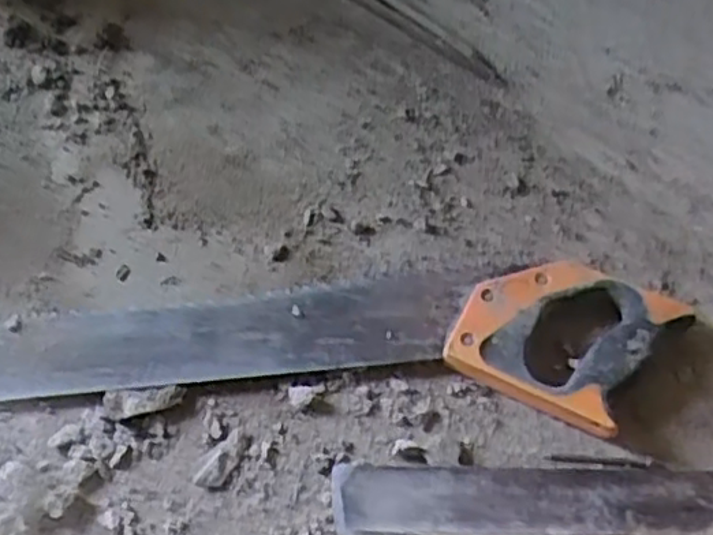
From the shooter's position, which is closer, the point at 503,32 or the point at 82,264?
the point at 82,264

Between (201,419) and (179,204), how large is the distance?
0.590 feet

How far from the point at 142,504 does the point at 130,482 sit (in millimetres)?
17

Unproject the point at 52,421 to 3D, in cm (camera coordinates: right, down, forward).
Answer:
(-20.5, 10.4, 52.4)

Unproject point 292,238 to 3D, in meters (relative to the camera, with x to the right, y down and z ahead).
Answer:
(-0.049, -0.022, 0.604)

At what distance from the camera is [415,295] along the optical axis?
571mm

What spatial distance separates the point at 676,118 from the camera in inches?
22.87

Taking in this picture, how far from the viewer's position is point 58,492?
492mm

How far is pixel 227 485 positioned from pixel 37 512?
11.9 cm

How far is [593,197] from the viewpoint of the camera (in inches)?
24.82

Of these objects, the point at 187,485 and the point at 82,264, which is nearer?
the point at 187,485

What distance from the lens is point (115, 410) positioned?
0.52m

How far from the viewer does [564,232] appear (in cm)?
61.4

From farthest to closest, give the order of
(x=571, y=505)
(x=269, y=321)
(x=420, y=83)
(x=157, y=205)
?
(x=420, y=83) → (x=157, y=205) → (x=269, y=321) → (x=571, y=505)

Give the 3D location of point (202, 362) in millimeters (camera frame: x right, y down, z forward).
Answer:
(-107, 66, 543)

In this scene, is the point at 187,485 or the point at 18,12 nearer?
the point at 187,485

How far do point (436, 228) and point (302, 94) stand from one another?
0.573ft

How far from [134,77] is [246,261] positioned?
0.700 ft

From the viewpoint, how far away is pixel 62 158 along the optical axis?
632 mm

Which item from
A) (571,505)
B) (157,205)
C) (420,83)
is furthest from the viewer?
(420,83)

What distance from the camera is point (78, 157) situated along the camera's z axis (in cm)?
63.4

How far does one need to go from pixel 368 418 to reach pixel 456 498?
0.259 ft

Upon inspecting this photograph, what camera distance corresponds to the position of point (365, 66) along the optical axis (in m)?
0.69
